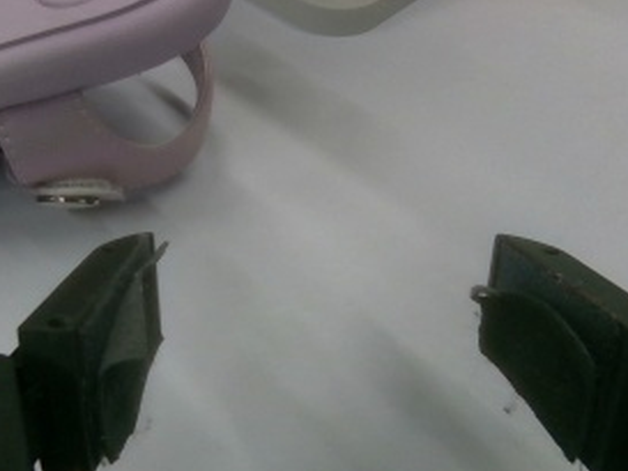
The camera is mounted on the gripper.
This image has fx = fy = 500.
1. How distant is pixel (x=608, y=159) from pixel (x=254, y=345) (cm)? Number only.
14.1
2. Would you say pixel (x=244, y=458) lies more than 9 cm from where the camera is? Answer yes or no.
Yes.
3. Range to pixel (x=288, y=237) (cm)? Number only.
15.3
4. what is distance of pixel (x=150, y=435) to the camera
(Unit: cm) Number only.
11.8
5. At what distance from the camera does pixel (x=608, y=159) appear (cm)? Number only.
18.3
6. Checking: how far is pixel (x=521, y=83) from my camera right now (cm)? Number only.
20.2
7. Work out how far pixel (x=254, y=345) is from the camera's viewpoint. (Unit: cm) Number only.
13.3
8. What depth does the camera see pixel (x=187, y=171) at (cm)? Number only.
16.3
